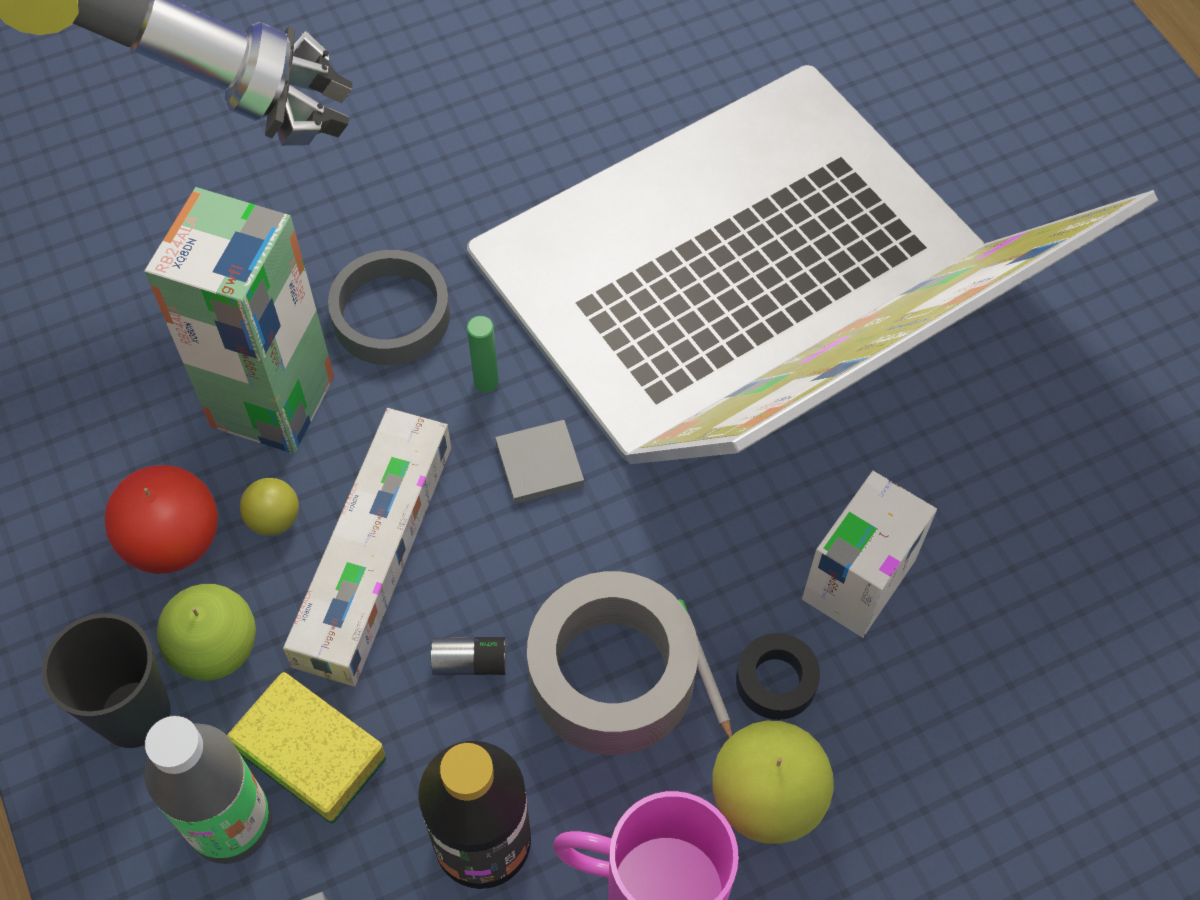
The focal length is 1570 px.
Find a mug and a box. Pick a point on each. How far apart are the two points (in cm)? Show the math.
Mug: pixel (661, 851), depth ≈ 103.0 cm
Box: pixel (867, 553), depth ≈ 104.6 cm
Difference across the image ≈ 23.8 cm
Depth difference = 104.6 − 103.0 = 1.6 cm
Total distance = √(difference across the image² + depth difference²) = √(23.8² + 1.6²) = 23.9 cm
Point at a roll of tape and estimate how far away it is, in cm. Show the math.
Position in the image: (385, 268)
Edge pixels: (331, 317), (447, 297)
Apparent size = √((447 − 331)² + (317 − 297)²) = 118 px
Real size ≈ 9.0 cm
Distance from the camera = focal length × real size / apparent size = 1570 × 9.0 / 118 = 119.7 cm
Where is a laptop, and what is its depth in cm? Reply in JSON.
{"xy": [750, 271], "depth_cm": 124.5}
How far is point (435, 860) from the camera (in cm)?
103.1
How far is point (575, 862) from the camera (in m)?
0.997
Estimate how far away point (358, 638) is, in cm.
106.6
